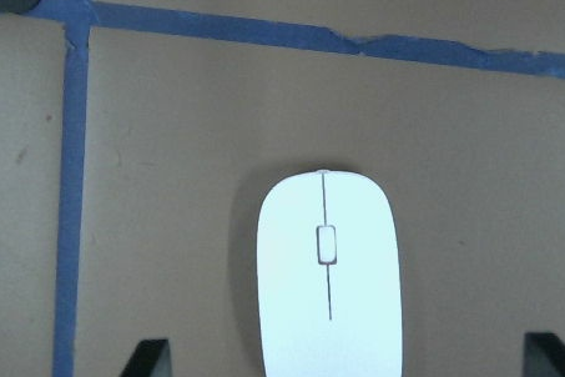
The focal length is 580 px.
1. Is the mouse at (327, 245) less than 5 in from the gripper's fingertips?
yep
